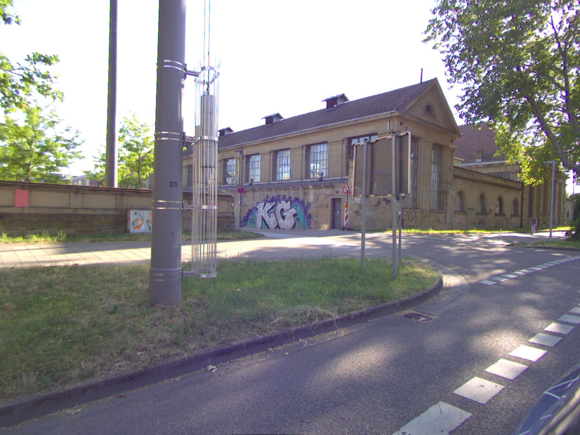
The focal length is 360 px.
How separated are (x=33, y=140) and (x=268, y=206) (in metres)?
16.3

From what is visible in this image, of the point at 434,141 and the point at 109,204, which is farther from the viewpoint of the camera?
the point at 434,141

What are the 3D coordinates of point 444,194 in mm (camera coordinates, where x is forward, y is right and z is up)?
(30925, 12851, 1834)

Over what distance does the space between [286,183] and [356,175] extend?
739 inches

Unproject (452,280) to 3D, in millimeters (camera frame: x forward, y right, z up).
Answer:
(8342, 3633, -1346)

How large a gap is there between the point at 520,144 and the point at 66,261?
4647cm

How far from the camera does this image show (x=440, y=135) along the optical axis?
2955cm

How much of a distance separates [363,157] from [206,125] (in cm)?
442

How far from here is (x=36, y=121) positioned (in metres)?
17.4

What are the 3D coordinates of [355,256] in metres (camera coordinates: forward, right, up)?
(9.78, 1.74, -1.02)

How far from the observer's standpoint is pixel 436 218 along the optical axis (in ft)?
96.6

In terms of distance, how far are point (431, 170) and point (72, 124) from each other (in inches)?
975

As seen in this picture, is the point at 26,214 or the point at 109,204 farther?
the point at 109,204

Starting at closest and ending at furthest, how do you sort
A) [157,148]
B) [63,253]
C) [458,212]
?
1. [157,148]
2. [63,253]
3. [458,212]

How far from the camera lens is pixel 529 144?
39.6 metres

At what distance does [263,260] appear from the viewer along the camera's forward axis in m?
8.58

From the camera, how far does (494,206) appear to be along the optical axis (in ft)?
126

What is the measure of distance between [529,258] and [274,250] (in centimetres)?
835

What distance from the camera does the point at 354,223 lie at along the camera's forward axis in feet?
73.9

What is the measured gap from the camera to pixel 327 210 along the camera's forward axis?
24.4 metres

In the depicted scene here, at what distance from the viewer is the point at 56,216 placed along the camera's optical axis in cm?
1136

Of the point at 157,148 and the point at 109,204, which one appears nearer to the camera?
the point at 157,148

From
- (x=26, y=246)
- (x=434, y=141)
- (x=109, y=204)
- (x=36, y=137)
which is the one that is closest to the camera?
(x=26, y=246)
